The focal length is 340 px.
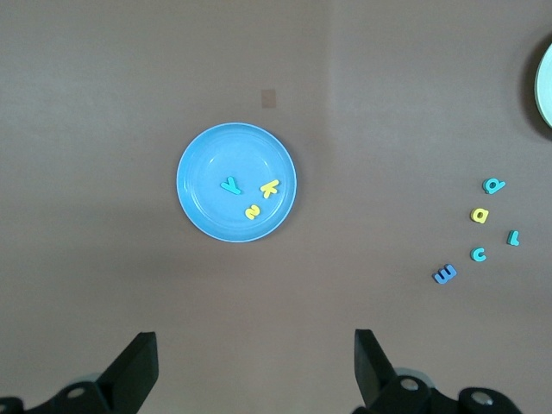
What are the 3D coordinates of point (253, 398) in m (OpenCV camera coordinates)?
(-0.049, 0.364, 0.642)

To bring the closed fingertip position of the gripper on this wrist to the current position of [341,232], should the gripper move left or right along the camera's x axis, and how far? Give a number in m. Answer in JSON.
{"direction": "right", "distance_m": 0.121}

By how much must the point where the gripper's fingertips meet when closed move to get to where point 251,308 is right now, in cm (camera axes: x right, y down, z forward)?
(-4.0, 11.7, 44.8)

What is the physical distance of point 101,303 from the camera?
0.607 meters

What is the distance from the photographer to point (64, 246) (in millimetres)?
589

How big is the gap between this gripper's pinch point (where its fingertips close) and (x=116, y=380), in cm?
6.8

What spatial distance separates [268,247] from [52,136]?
0.412 meters

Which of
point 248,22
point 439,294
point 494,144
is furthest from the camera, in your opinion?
point 439,294

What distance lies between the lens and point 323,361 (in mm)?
631

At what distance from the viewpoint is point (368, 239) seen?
1.951ft

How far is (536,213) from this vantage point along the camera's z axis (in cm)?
59.0

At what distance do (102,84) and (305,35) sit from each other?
0.343 meters

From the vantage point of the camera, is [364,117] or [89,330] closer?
[364,117]

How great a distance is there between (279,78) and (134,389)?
513 millimetres

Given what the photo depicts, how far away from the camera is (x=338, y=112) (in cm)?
55.9

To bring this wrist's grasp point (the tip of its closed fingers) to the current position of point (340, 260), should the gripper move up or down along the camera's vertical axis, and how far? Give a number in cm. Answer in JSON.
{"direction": "down", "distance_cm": 2.8}

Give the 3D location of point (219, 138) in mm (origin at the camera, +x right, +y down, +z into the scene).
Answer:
(-97, -119, 550)

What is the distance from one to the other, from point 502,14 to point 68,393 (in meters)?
0.715

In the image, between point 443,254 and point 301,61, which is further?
point 443,254

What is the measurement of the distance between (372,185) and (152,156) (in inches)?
14.96

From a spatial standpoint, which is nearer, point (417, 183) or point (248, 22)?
point (248, 22)

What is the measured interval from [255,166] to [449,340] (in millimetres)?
487

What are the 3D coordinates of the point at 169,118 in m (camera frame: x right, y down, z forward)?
(-0.182, -0.154, 0.557)

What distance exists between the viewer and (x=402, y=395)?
99 mm

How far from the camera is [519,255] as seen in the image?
0.603 meters

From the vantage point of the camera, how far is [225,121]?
55.9 centimetres

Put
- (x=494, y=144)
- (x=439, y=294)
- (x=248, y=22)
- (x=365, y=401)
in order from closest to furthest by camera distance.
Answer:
(x=365, y=401) → (x=248, y=22) → (x=494, y=144) → (x=439, y=294)
